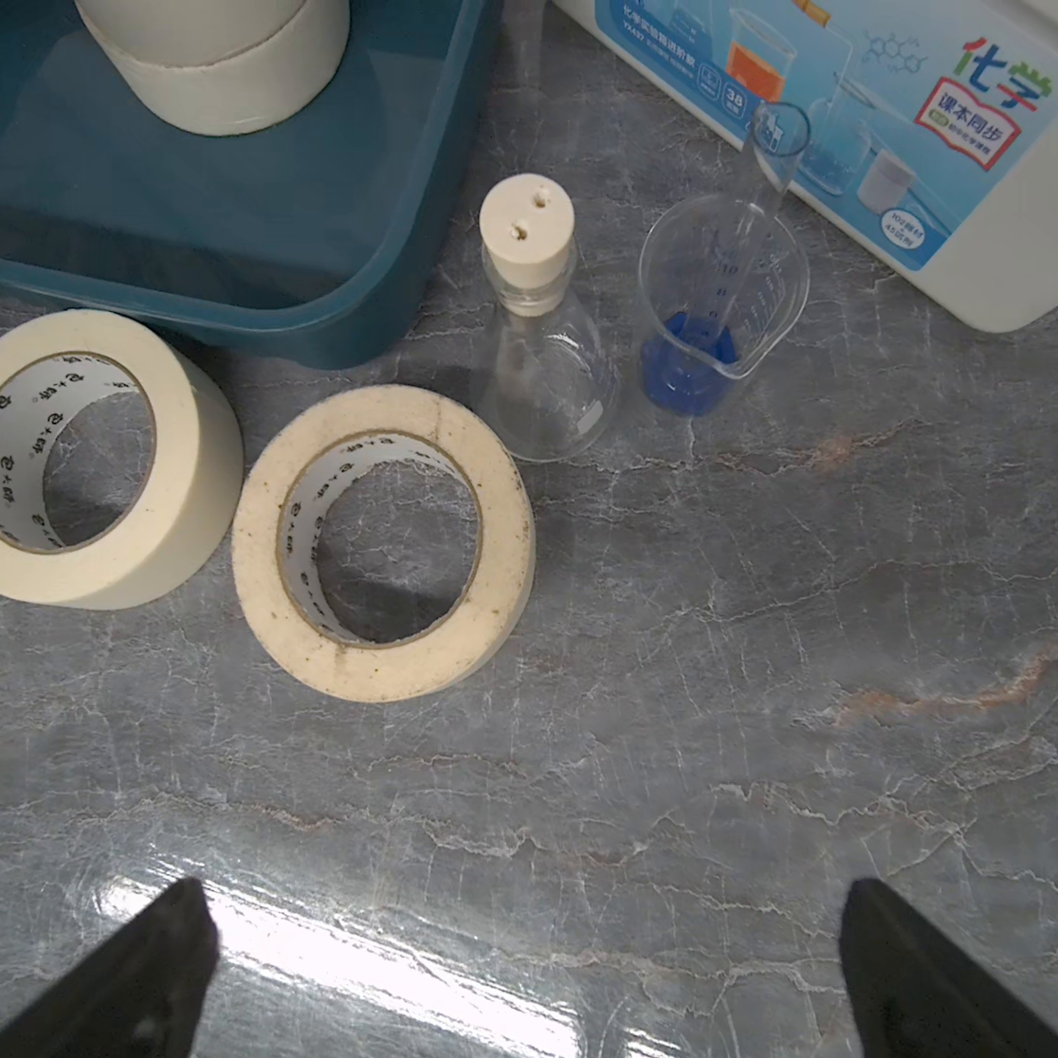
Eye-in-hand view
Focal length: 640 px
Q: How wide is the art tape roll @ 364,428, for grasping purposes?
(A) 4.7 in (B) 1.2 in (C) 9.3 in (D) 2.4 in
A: (A) 4.7 in
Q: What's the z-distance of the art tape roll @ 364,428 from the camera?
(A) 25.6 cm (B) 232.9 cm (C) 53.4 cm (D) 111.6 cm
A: (A) 25.6 cm
